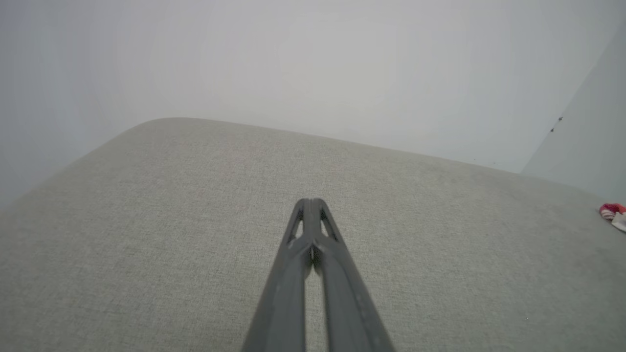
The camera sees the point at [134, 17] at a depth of 527 millimetres.
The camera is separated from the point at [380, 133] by 679 millimetres.
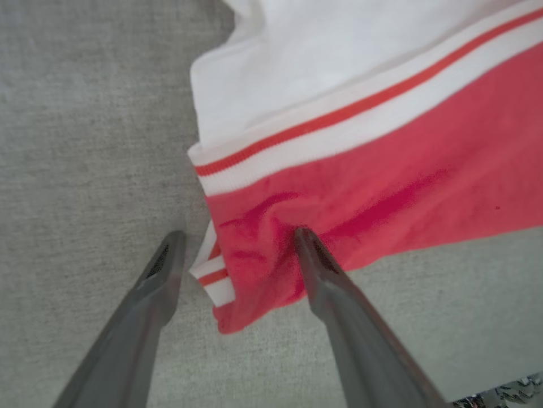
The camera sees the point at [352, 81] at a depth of 100 millimetres.
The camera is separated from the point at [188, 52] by 88 millimetres.
